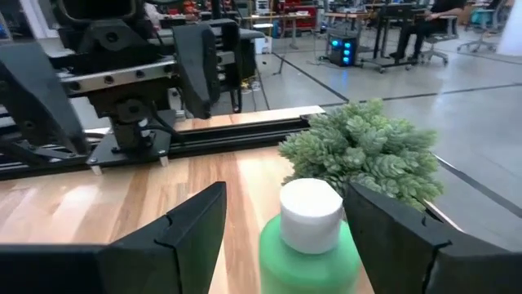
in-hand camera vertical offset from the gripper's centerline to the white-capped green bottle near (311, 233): Down by 0.015 metres
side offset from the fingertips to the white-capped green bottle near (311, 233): Right by 0.010 metres
